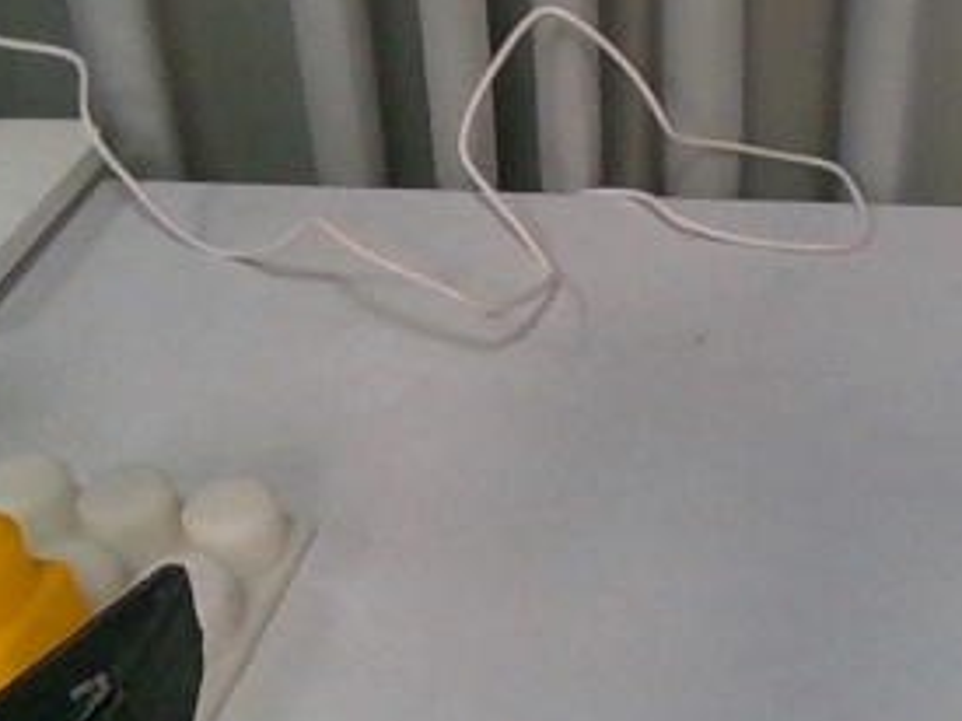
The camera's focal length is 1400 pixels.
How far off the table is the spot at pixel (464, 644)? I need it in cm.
~0.0 cm.
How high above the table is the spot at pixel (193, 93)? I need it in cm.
~1.9 cm.
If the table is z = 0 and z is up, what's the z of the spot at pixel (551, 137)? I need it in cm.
~2.3 cm.
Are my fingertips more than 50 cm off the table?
No.
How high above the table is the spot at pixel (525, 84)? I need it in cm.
~4.0 cm.
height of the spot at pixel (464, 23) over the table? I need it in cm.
~6.8 cm.
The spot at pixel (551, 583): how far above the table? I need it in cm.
~0.0 cm.
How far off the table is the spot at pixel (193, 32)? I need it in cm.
~4.8 cm.
